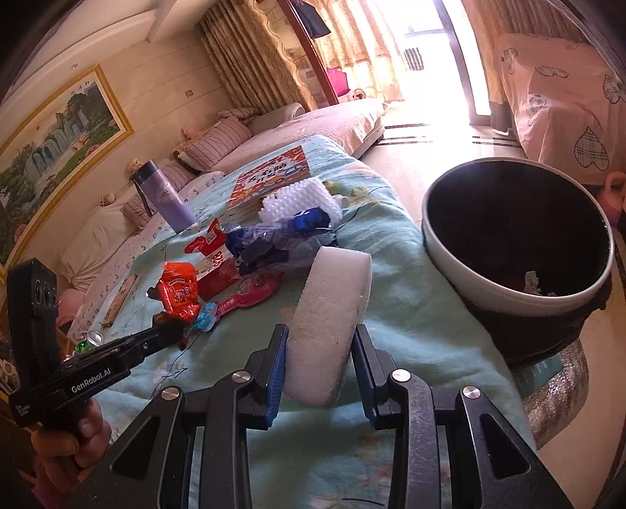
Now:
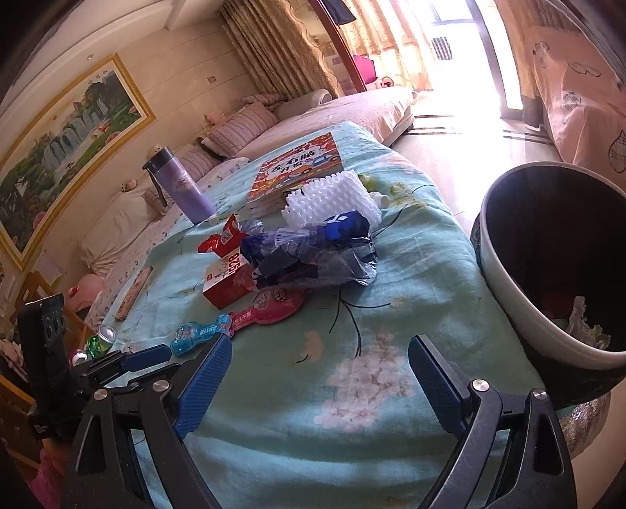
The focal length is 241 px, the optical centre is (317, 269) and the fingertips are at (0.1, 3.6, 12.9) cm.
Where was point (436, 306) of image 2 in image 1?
[386, 277]
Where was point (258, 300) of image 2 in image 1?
[240, 288]
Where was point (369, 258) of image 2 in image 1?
[331, 245]
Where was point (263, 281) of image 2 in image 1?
[244, 268]
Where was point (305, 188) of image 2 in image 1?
[278, 193]
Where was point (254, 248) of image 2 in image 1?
[237, 240]
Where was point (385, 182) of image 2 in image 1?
[347, 187]
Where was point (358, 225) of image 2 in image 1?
[320, 218]
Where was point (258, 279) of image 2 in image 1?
[241, 266]
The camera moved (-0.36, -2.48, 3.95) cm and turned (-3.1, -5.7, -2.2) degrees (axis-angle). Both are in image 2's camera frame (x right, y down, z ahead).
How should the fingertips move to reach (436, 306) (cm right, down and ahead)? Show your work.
Same point in image 1: (386, 277)
Lens distortion: small
Corrected for the turn = (386, 277) rotated by (3.1, 5.7, 2.2) degrees = (413, 267)
Disparity in y = 267 - 306 = -39 px
Pixels from centre = 267 - 269 = -2 px
Depth = (focal length * move down - pixels from centre * move ahead) / disparity = (241 * (-2.48) - (-2) * 3.95) / (-39) = (-597.68 - (-7.9)) / (-39) = -589.78 / (-39) = 15.1 cm
Right of the camera ≈ 8.2 cm
Down from the camera ≈ 2.6 cm
From the fingertips = (right, down, depth) - fingertips = (8.2, 2.6, 15.1) - (0.1, 3.6, 12.9) = (8.1, -1.0, 2.2) cm
If I closed now, would that point be between the fingertips? no
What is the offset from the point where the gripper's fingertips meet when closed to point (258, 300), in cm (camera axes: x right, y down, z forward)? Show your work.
Same point in image 1: (240, 288)
Lens distortion: small
Corrected for the turn = (240, 288) rotated by (3.1, 5.7, 2.2) degrees = (265, 272)
Disparity in y = 272 - 300 = -28 px
Pixels from centre = 272 - 269 = 3 px
Depth = (focal length * move down - pixels from centre * move ahead) / disparity = (241 * (-2.48) - 3 * 3.95) / (-28) = (-597.68 - 11.85) / (-28) = -609.53 / (-28) = 21.8 cm
Right of the camera ≈ -5.5 cm
Down from the camera ≈ 3.0 cm
From the fingertips = (right, down, depth) - fingertips = (-5.5, 3.0, 21.8) - (0.1, 3.6, 12.9) = (-5.6, -0.6, 8.9) cm
If I closed now, would that point be between the fingertips? no
